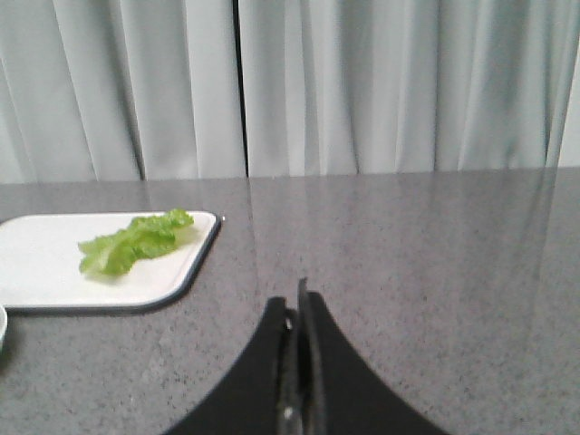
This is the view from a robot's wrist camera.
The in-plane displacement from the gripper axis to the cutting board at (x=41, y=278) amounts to 27 centimeters to the left and 17 centimeters down.
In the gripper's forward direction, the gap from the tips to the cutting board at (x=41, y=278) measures 32 centimeters.
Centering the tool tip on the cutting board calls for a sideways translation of 27 centimeters to the left.
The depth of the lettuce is 52 centimeters.
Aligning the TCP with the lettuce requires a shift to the left.
